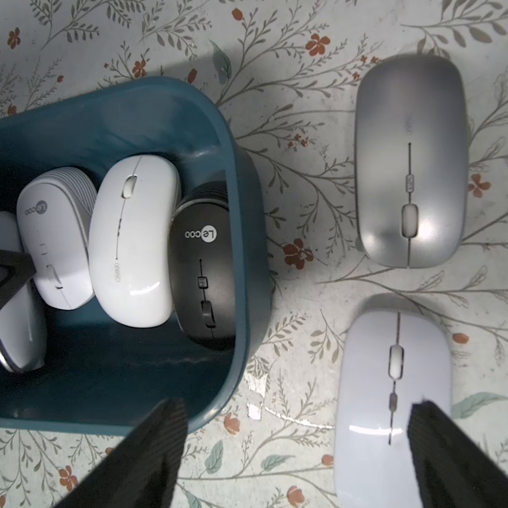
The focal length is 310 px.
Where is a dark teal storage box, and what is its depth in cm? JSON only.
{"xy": [113, 368], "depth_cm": 22.3}
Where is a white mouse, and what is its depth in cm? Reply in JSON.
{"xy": [138, 195], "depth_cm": 19.6}
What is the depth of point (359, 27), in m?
0.190
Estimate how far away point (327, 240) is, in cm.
19.3
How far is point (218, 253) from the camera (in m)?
0.174
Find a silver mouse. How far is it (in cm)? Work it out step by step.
Pixel: (411, 124)
Endpoints: (355, 161), (467, 161)
Span in the image = 467 - 355 = 112 px
Real span ~ 5.5 cm
Distance = focal length * real span / span in the image = 310 * 5.5 / 112 = 15.2 cm
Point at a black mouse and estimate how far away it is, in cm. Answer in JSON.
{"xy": [199, 242], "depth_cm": 17.7}
